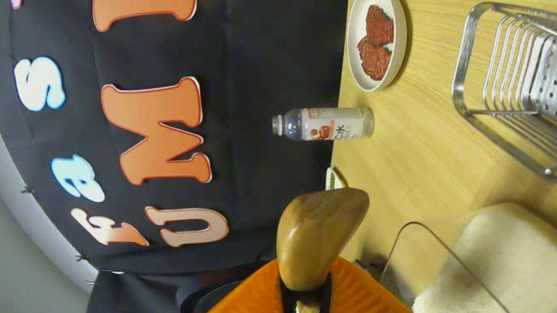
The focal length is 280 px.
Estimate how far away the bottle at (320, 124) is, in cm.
52.1
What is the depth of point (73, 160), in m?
0.71
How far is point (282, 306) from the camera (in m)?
0.09
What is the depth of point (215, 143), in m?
0.78
